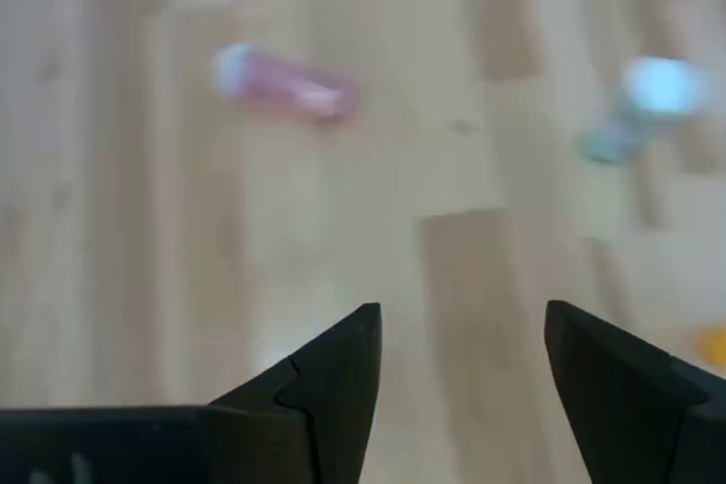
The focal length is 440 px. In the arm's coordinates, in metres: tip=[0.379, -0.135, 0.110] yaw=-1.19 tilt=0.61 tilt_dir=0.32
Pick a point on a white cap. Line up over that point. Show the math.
White cap: pixel (666, 82)
Spot straight below the gripper: (436, 341)
Gap right in the image ≈ 0.095 m
Gap up in the image ≈ 0.104 m
Image right, in the arm's axes = (cos(yaw), sin(yaw)) = (cos(-1.19), sin(-1.19)) = (0.372, -0.928)
Image up, in the arm's axes = (-sin(yaw), cos(yaw)) = (0.928, 0.372)
Move = gap right * image right + gap up * image up = 0.095 * (0.372, -0.928) + 0.104 * (0.928, 0.372) = (0.132, -0.049) m
Goal = tip + move = (0.379, -0.135) + (0.132, -0.049) = (0.511, -0.184) m
Distance to move = sqrt(0.132^2 + (-0.049)^2) = 0.141 m
Already lined up (within 0.02 m)? 0.141 >= 0.02, so no
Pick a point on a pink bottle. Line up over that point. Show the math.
Pink bottle: pixel (256, 78)
Spot straight below the gripper: (436, 341)
Gap right in the image ≈ -0.101 m
Gap up in the image ≈ 0.144 m
Image right, in the arm's axes = (cos(yaw), sin(yaw)) = (cos(-1.19), sin(-1.19)) = (0.372, -0.928)
Image up, in the arm's axes = (-sin(yaw), cos(yaw)) = (0.928, 0.372)
Move = gap right * image right + gap up * image up = -0.101 * (0.372, -0.928) + 0.144 * (0.928, 0.372) = (0.096, 0.147) m
Goal = tip + move = (0.379, -0.135) + (0.096, 0.147) = (0.475, 0.012) m
Distance to move = sqrt(0.096^2 + 0.147^2) = 0.176 m
Already lined up (within 0.02 m)? 0.176 >= 0.02, so no
